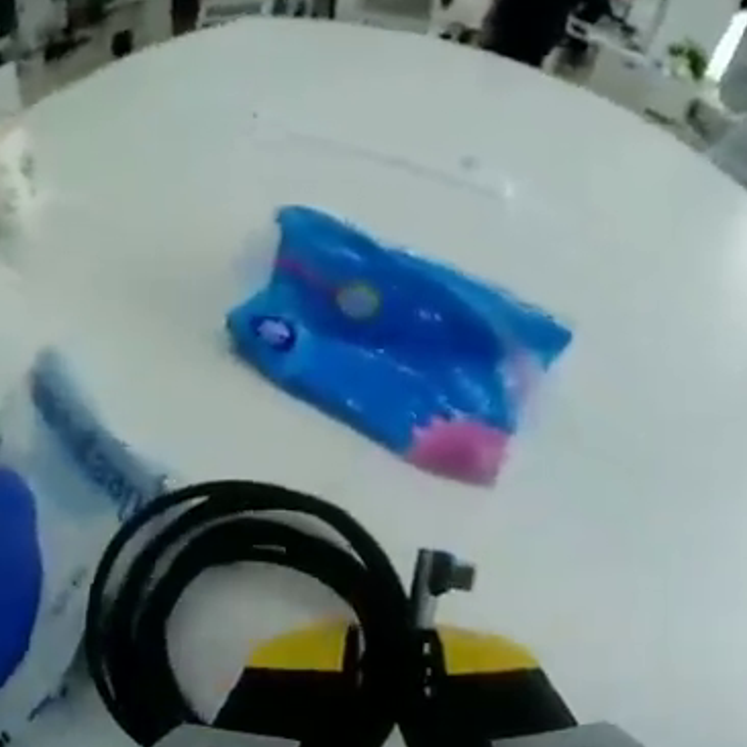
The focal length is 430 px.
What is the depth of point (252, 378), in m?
0.176
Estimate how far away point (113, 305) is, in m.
0.184
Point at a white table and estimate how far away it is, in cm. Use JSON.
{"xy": [711, 427], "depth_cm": 20.6}
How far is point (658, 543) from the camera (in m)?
0.169
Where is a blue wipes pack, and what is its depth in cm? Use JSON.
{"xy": [394, 337], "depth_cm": 17.5}
